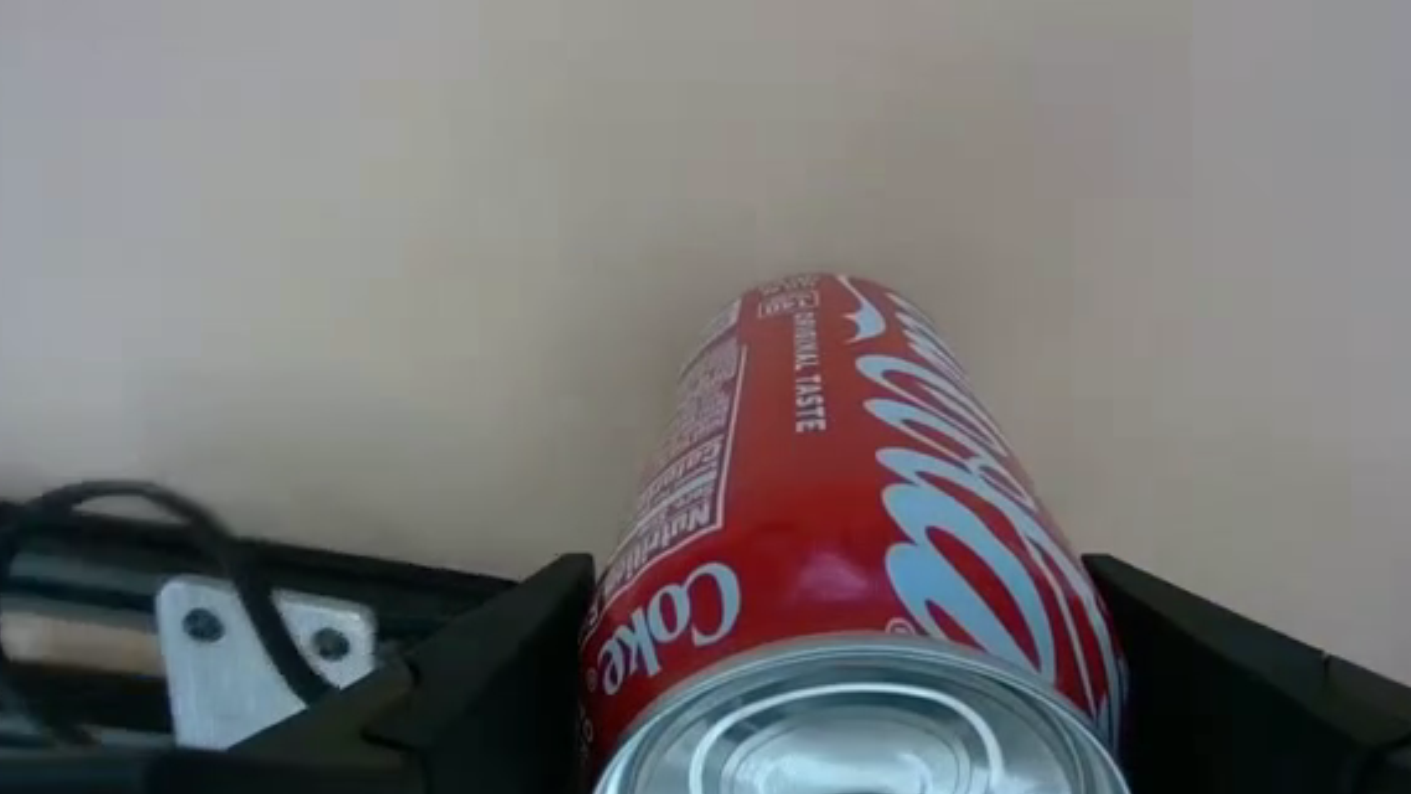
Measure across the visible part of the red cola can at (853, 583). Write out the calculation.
Actual span ≈ 5.2 cm
Edge pixels: (601, 583), (1089, 583)
Apparent span = 1089 − 601 = 488 px
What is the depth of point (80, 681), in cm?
18.4
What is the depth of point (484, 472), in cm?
19.2
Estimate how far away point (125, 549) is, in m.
0.17
